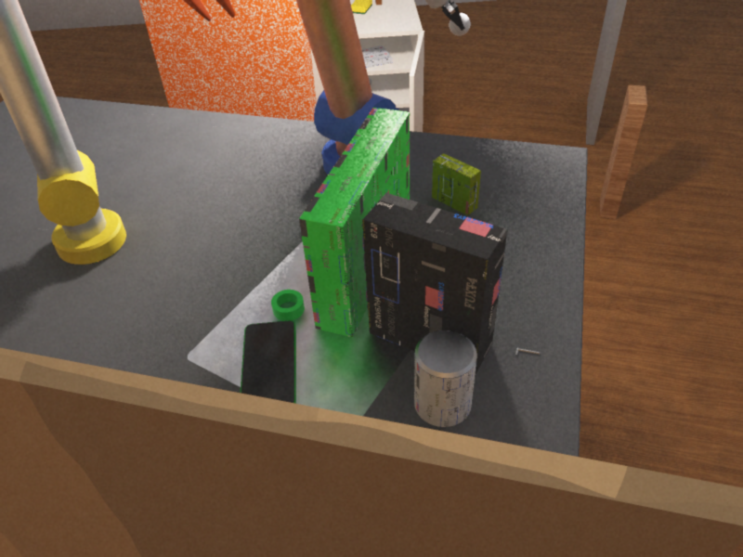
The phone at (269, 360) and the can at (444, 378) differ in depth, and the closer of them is the can.
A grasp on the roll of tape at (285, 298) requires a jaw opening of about five centimetres.
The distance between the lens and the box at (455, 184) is one hundred twelve centimetres.
